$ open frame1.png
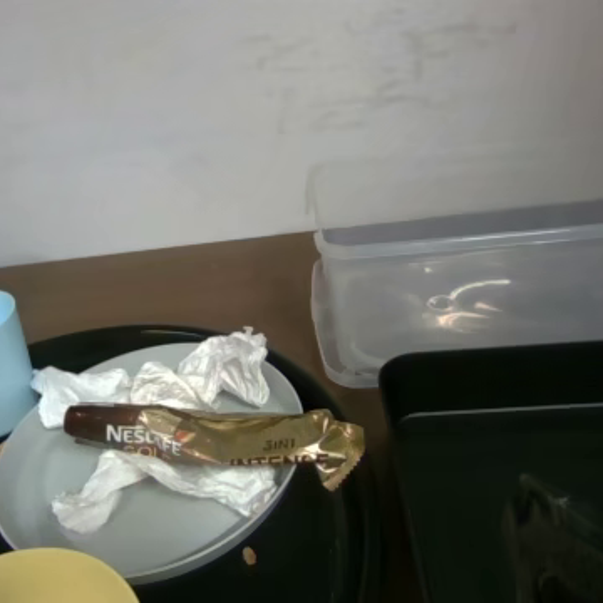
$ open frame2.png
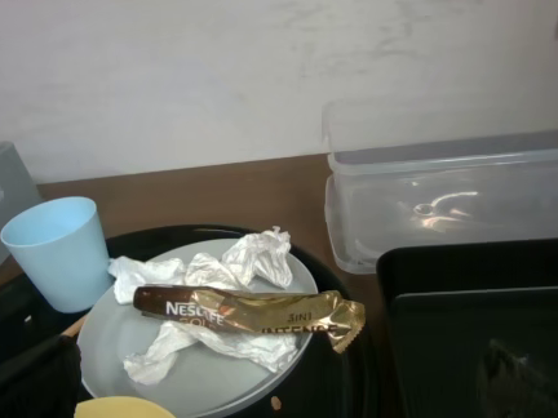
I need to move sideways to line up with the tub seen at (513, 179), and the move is 19cm to the right.
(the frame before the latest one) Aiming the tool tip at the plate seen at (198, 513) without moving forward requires 3cm to the left and 16cm down.
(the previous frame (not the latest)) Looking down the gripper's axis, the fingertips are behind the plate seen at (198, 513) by 15cm.
